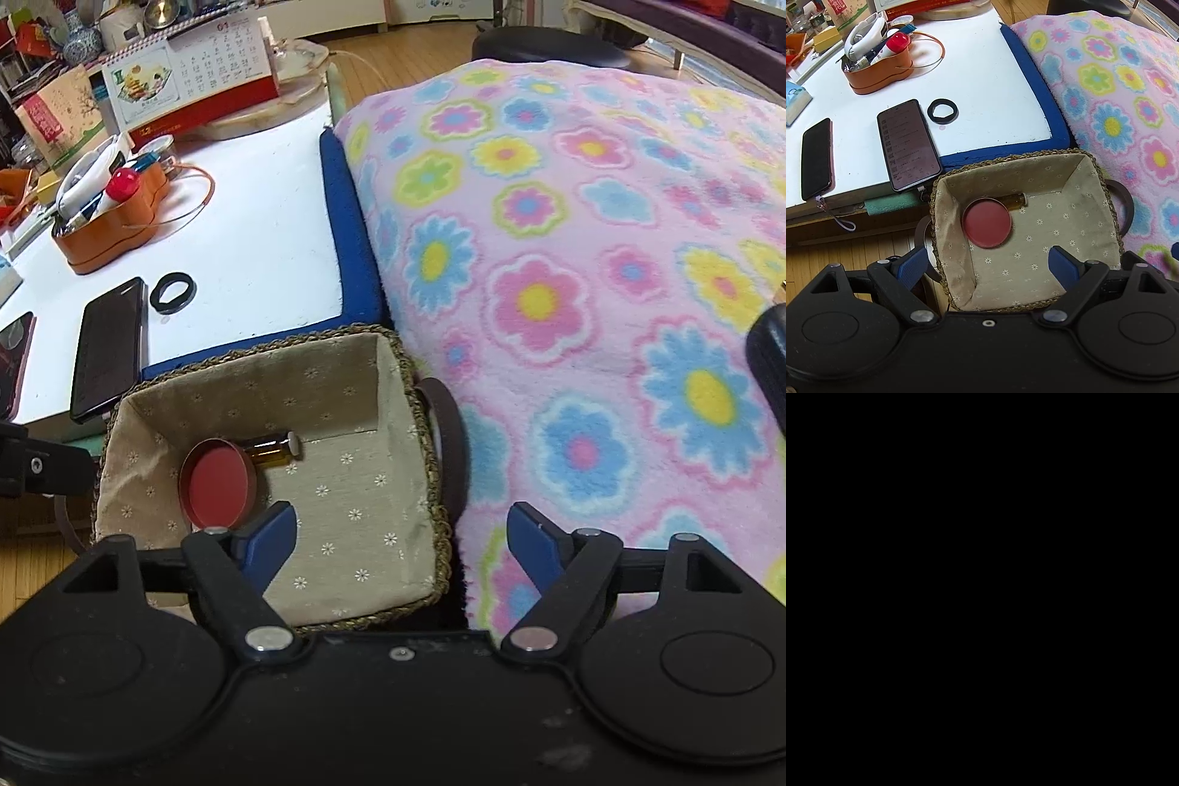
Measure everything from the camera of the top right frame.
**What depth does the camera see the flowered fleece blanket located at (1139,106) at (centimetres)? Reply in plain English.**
Close to 26.0 centimetres.

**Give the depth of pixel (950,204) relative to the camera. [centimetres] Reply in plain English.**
Maybe 31.3 centimetres.

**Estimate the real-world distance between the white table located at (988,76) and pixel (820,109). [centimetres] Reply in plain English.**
My estimate is 36.9 centimetres.

